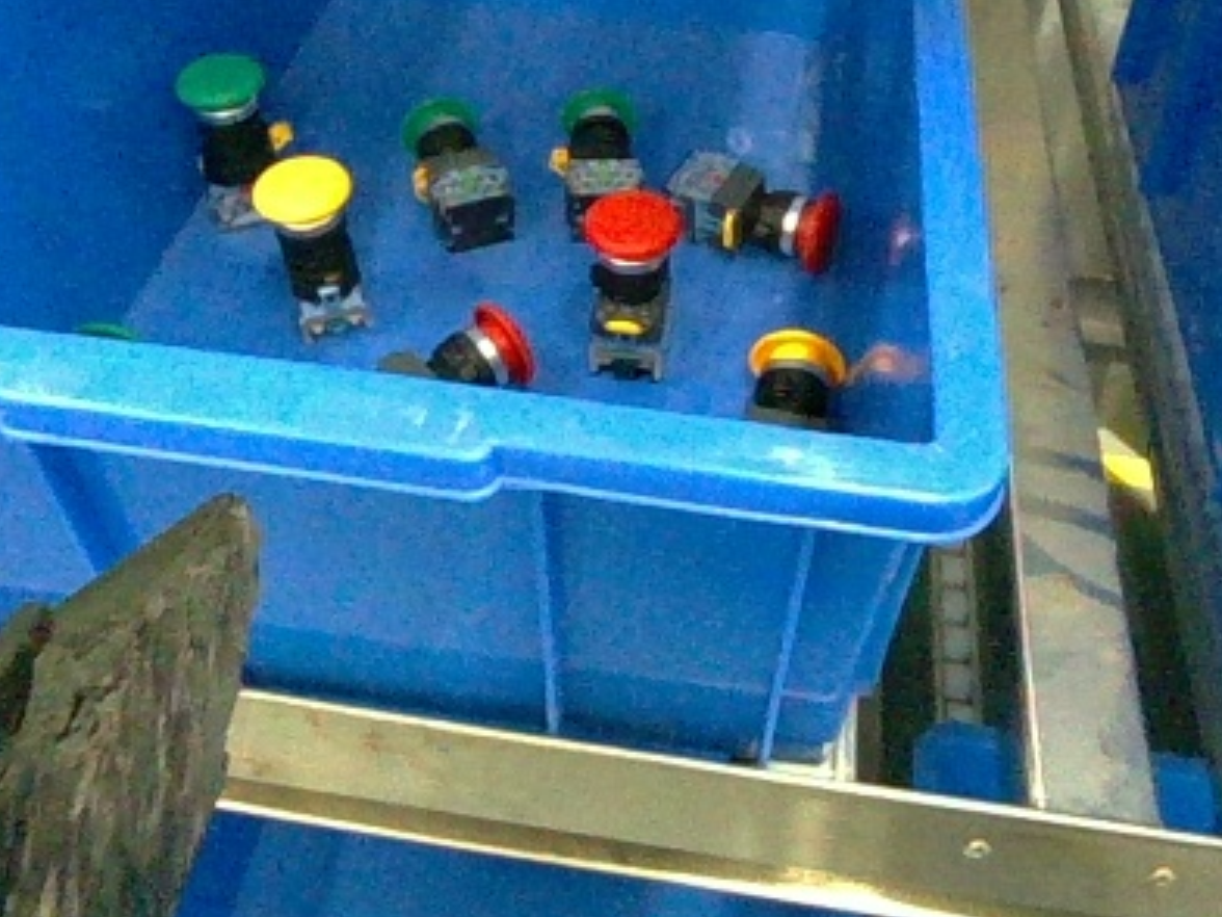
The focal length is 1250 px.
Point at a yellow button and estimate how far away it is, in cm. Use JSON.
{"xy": [303, 198], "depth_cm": 50.9}
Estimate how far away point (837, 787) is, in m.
0.354
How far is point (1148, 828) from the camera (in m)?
0.360
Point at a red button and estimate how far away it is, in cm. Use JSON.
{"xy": [628, 235], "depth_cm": 50.9}
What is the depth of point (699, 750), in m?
0.414
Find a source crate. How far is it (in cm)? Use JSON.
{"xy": [500, 447], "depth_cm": 28.3}
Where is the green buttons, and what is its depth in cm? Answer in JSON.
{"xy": [219, 85], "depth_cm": 55.3}
